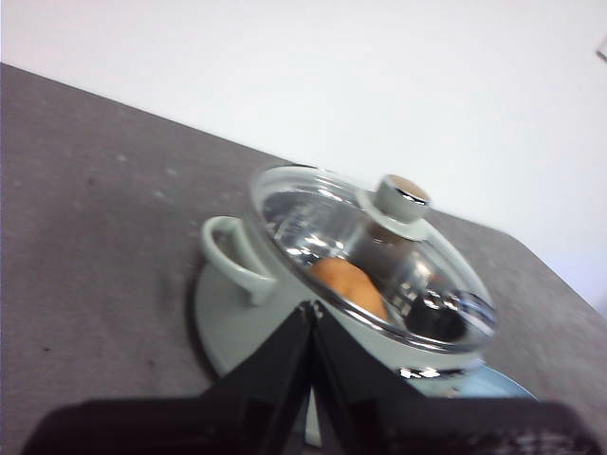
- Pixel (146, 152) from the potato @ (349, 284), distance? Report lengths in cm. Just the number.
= 41.1
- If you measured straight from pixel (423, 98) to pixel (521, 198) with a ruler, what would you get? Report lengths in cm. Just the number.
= 43.2
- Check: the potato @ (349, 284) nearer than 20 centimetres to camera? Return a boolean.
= False
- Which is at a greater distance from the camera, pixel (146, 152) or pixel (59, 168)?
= pixel (146, 152)
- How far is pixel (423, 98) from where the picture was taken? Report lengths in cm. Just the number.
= 89.1
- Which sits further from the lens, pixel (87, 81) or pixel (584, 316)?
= pixel (584, 316)
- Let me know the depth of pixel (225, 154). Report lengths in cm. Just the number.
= 75.6
